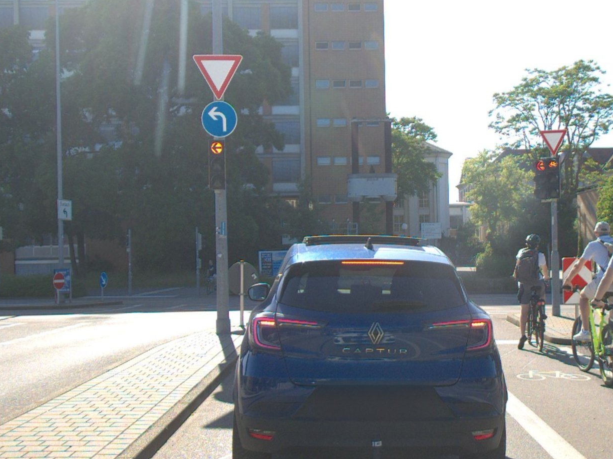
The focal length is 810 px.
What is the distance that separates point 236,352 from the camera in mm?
11285

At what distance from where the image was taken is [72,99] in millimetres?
50761

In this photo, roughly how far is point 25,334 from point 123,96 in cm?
3513

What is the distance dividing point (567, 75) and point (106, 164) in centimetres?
3696

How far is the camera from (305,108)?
80.0 m

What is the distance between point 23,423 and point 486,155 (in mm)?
75394

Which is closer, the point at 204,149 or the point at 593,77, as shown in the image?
the point at 204,149

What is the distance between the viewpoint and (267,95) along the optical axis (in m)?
64.5

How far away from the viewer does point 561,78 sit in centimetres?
6457

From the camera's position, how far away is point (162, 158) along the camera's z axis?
54354 millimetres

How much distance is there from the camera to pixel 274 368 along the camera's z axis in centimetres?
492

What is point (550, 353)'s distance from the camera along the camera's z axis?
11.9m

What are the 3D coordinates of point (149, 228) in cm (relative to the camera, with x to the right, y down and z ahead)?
(-994, -3, 5234)

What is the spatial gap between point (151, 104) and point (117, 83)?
2483 mm

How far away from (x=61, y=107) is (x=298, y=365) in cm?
4948

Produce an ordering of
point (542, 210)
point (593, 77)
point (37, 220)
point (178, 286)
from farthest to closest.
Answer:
point (593, 77) → point (37, 220) → point (178, 286) → point (542, 210)

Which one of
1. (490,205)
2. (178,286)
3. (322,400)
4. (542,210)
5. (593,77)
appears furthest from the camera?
(490,205)

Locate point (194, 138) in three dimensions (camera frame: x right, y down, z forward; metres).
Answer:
(-7.16, -5.54, 52.62)

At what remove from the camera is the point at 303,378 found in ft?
15.8

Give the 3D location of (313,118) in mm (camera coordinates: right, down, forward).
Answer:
(707, -10460, 79957)

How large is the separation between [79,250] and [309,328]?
65.5 metres

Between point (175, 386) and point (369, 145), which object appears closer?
point (175, 386)

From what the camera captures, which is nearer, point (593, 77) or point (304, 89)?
point (593, 77)
